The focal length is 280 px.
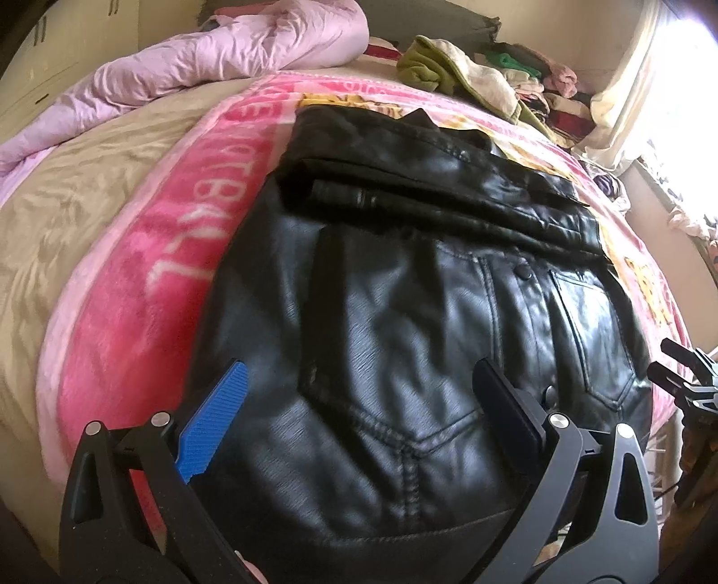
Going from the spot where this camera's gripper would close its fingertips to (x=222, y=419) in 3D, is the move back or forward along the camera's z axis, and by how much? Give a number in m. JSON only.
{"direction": "back", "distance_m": 0.048}

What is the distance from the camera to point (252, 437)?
10.2cm

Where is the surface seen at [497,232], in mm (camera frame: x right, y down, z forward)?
(137, -53, 246)

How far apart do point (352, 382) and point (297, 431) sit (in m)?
0.038

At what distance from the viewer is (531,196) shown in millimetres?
294

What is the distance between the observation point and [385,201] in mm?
226

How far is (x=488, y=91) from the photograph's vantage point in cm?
74.8

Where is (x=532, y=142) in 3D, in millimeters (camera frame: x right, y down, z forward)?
(537, -444, 645)

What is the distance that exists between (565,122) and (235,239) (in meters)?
2.114

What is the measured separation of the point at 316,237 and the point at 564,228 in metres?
0.279

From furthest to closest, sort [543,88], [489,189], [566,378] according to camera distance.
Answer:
[543,88] → [489,189] → [566,378]

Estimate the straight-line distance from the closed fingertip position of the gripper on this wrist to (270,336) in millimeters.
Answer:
47

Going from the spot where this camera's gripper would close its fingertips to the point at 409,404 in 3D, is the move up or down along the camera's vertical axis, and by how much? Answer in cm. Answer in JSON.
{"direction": "down", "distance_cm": 2.8}

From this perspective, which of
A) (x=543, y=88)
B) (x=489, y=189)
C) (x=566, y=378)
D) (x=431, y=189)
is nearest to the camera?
(x=566, y=378)

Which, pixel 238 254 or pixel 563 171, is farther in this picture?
pixel 563 171

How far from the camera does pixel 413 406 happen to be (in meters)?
0.136

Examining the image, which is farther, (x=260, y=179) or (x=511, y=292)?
(x=260, y=179)

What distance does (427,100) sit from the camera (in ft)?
1.921

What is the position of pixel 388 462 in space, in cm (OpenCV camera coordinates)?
(1.4, 8.5, 11.4)

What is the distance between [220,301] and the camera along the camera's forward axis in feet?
0.451

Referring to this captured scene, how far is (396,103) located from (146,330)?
1.935 feet

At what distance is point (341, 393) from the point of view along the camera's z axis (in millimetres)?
130

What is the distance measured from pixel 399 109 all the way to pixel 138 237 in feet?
1.576

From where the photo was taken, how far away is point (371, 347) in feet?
0.487

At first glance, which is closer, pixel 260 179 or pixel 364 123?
pixel 260 179

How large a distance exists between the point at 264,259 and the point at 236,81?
696 millimetres

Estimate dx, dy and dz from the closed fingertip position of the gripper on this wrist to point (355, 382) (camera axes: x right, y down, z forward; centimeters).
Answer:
(-0.1, 1.4, 0.4)
